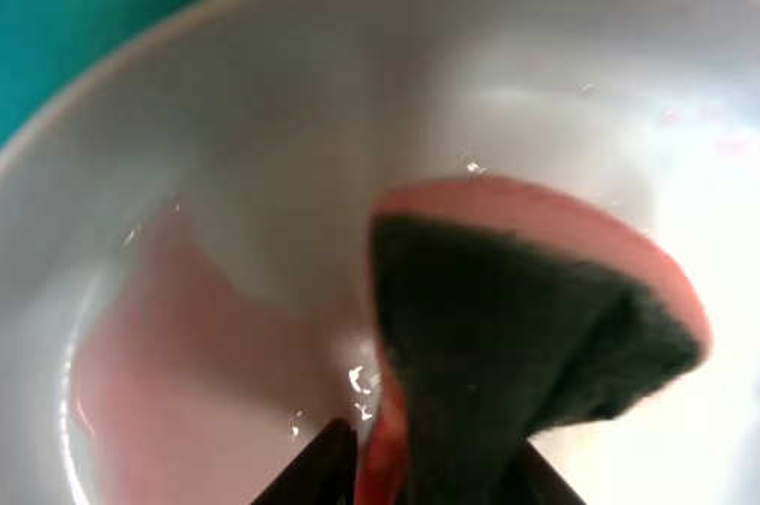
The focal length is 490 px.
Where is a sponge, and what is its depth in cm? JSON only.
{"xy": [542, 322], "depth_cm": 9.1}
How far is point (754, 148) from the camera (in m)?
0.08
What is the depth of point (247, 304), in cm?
8.9
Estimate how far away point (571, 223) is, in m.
0.09
